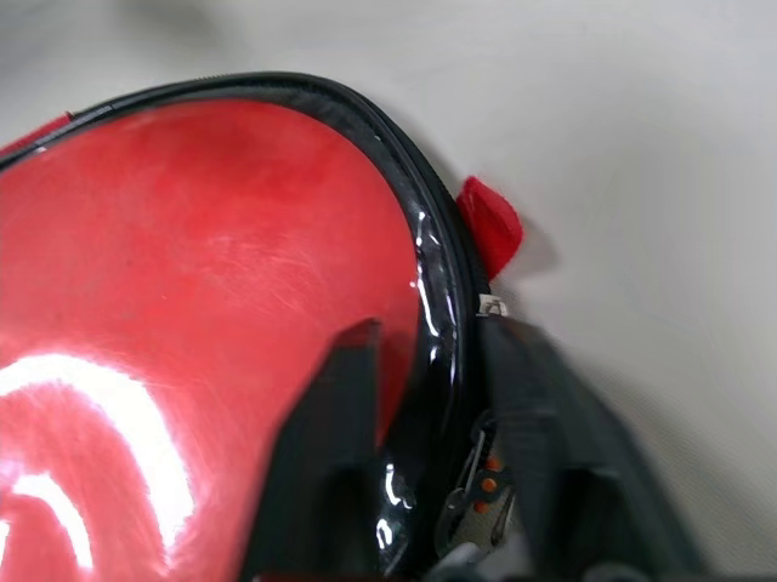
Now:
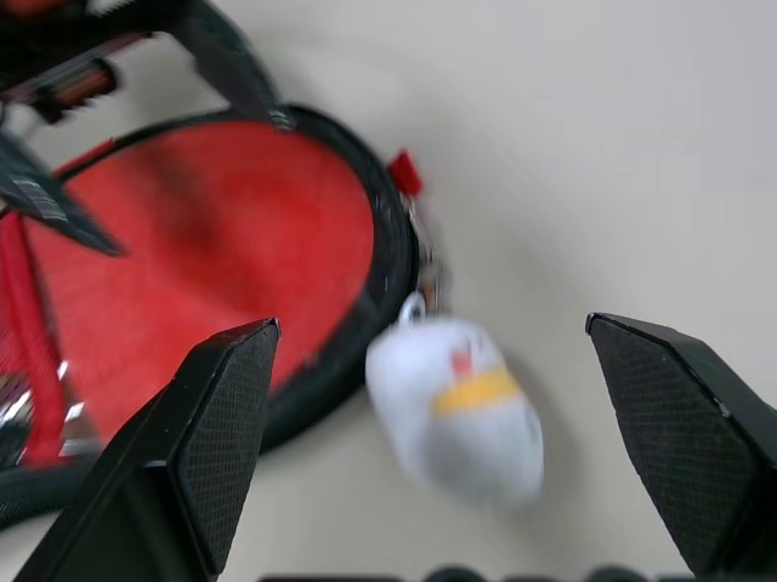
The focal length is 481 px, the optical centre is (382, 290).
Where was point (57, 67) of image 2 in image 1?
out of view
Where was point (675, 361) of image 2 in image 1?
on the gripper
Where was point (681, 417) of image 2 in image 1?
on the gripper
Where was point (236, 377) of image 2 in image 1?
on the gripper
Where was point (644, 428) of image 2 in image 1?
on the gripper
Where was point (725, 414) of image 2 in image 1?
on the gripper
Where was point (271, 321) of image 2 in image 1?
on the gripper
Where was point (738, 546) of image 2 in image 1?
on the gripper
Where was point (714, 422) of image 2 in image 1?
on the gripper
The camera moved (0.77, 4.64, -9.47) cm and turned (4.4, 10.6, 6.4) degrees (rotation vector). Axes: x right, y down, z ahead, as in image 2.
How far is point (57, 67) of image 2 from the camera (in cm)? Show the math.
Same point in image 1: out of view, so can't triangulate
Estimated depth ~ 15.9 cm
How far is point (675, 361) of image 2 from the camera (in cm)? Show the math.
Same point in image 1: it moves with the camera, so can't triangulate
Estimated depth ~ 7.5 cm
